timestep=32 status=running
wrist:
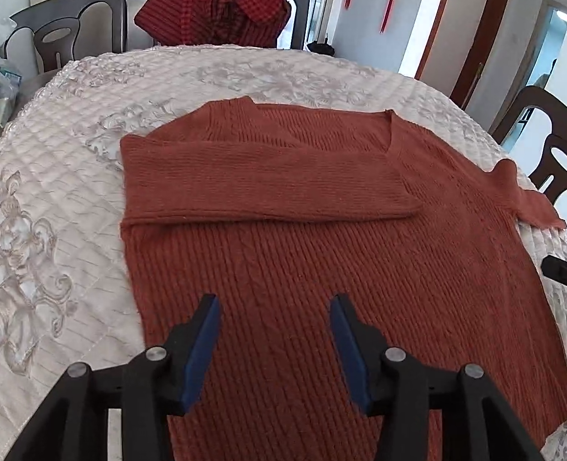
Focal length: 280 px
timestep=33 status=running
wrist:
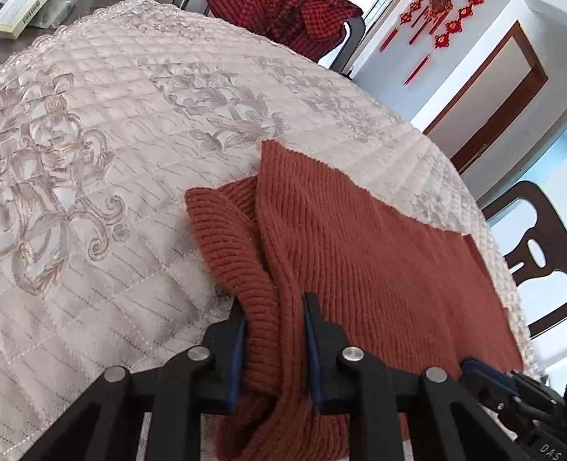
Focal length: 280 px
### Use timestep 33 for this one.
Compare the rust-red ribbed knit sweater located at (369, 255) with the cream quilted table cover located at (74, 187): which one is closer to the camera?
The cream quilted table cover

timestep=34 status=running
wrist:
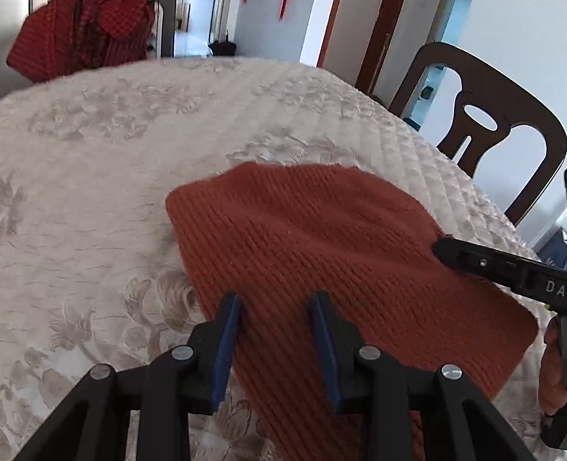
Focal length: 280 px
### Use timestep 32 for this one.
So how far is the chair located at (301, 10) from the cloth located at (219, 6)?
Around 0.246 m

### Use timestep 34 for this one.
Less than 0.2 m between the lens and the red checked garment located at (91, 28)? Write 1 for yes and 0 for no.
0

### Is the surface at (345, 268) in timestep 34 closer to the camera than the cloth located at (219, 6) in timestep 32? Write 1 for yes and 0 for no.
1

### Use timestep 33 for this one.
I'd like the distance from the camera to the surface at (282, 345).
Around 0.094 m

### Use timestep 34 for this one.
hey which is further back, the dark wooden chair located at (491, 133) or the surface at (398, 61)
The surface at (398, 61)

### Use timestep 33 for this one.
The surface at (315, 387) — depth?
Around 0.072 m

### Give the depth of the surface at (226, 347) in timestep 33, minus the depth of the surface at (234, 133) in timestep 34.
-0.191 m

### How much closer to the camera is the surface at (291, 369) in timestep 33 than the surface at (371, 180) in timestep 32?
0.135 m

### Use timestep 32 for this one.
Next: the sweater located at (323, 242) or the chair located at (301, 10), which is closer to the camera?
The sweater

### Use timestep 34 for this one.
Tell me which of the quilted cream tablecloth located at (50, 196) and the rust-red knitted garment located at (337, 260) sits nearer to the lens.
The rust-red knitted garment

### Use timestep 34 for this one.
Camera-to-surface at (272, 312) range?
Around 0.122 m

